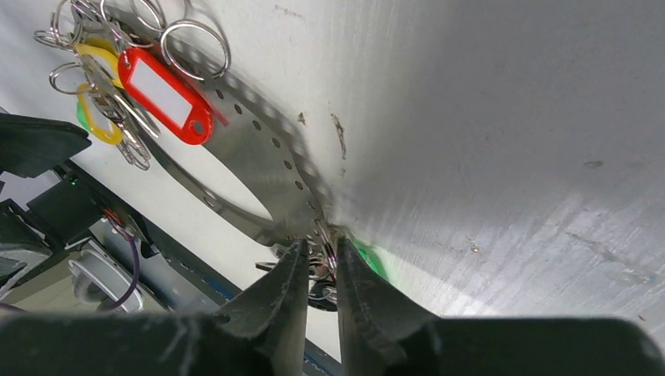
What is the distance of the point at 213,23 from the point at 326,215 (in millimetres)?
84

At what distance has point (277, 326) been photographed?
0.066 meters

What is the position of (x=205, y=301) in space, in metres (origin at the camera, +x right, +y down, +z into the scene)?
(-0.173, 0.155, 0.506)

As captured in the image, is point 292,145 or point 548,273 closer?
point 548,273

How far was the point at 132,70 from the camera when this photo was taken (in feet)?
0.505

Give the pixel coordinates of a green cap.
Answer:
[367, 259]

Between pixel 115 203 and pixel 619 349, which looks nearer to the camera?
pixel 619 349

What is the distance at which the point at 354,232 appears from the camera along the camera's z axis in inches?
6.18

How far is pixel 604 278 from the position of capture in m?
0.098

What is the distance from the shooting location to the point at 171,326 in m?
0.032

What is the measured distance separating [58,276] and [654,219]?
102.1cm

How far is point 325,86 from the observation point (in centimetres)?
11.4

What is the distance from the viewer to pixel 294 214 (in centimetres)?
16.6

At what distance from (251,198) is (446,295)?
0.106 metres

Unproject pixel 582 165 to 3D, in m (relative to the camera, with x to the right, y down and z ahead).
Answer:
(0.054, -0.005, 0.082)

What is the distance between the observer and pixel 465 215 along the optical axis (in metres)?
0.113

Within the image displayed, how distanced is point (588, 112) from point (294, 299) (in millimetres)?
73

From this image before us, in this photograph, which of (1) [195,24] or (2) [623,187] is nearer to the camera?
(2) [623,187]
